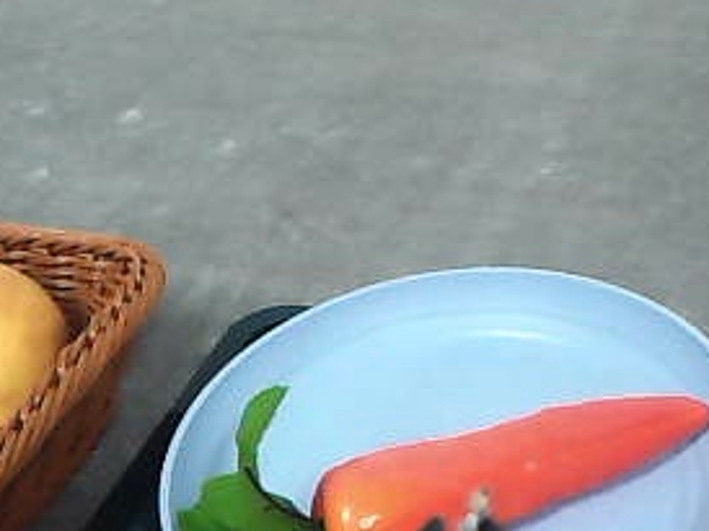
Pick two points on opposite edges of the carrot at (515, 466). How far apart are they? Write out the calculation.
Actual size ≈ 3.0 cm
Opposite edges: (499, 424), (534, 513)
Size in pixels = √((534 - 499)² + (513 - 424)²) = 96 px
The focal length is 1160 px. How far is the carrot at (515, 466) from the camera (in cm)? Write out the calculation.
Depth = focal length × actual size / size in pixels = 1160 × 3.0 / 96 = 36.2 cm
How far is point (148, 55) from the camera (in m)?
0.742
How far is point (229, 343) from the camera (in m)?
0.482
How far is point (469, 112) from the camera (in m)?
0.631
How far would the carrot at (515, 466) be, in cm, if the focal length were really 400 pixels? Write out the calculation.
Depth = focal length × actual size / size in pixels = 400 × 3.0 / 96 = 12.5 cm
